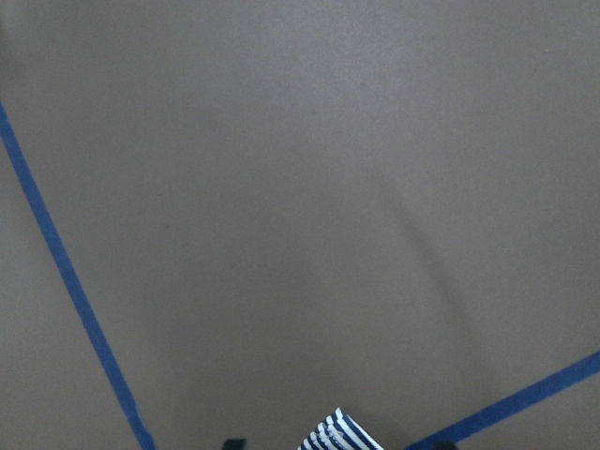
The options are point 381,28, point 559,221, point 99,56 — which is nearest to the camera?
point 559,221

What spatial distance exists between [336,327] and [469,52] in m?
0.182

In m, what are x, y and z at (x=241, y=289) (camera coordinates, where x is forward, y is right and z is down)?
(0.266, -0.037, 0.040)

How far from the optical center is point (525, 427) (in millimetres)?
236

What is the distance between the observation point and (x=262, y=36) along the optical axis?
27.9 centimetres

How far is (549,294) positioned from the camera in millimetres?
241

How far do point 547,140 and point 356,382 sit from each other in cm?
17.8

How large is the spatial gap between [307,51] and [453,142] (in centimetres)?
10.7

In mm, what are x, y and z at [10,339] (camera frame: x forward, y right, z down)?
(284, -191, 76)

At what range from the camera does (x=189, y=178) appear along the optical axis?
0.277 m

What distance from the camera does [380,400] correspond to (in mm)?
248

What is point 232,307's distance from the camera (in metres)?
0.266

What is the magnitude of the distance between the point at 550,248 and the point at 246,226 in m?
0.177

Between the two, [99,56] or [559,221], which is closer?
[559,221]

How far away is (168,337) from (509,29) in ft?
0.915

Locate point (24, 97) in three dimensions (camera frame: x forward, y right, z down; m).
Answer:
(0.300, -0.192, -0.087)

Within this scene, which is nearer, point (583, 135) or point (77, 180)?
point (583, 135)

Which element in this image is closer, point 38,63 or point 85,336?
point 85,336

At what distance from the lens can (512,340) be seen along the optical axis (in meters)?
0.241

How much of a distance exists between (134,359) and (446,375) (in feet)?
0.618

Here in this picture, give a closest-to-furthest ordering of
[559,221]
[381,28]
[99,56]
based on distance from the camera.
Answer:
1. [559,221]
2. [381,28]
3. [99,56]

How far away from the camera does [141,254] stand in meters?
0.276

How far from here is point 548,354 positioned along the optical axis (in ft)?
0.779
